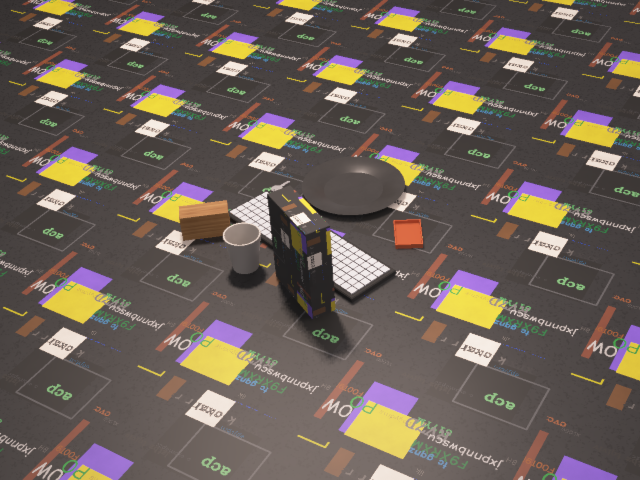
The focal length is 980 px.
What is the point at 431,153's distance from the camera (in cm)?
244.7

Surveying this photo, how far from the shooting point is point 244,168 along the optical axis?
8.015 ft

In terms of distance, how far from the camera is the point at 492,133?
250.4 cm

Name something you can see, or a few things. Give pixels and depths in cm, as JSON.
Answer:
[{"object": "box", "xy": [302, 251], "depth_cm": 189.8}, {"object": "plate", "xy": [353, 185], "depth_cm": 234.8}]

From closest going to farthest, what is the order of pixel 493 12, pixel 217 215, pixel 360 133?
pixel 217 215 → pixel 360 133 → pixel 493 12

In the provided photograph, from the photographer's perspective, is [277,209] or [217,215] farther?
[217,215]

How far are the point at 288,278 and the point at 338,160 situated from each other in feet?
1.606

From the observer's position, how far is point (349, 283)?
6.703ft

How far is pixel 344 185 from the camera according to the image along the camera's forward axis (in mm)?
2351

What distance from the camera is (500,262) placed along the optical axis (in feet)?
6.868

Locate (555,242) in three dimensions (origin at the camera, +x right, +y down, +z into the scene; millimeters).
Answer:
(516, 5, 2136)

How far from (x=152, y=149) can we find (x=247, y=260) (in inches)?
23.77

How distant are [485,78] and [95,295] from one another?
4.199 ft

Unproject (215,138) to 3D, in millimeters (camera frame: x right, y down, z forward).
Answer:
(-275, -267, 2565)

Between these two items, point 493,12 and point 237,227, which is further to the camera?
point 493,12

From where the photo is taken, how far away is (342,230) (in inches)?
87.25

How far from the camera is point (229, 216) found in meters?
2.263

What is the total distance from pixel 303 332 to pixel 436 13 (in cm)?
149.8
